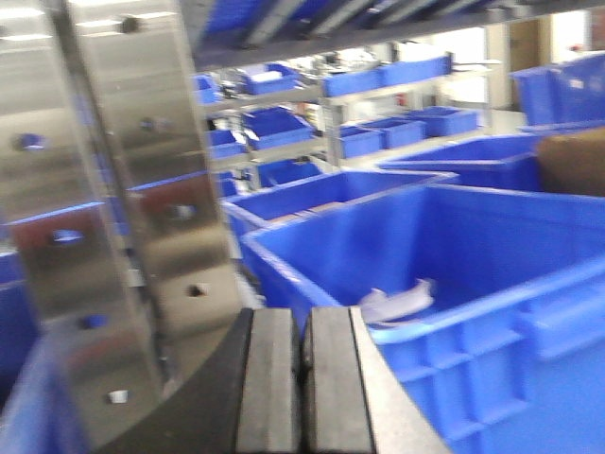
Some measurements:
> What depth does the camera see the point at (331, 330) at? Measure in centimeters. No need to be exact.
10 centimeters, roughly.
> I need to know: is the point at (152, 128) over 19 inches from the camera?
No.
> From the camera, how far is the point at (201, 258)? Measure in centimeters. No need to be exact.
Depth: 27 centimeters.
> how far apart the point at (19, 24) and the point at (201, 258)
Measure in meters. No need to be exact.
Close to 0.15 meters.
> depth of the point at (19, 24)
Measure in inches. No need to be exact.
I'd estimate 8 inches.
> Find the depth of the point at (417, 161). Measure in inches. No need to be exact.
It's roughly 43 inches from the lens.
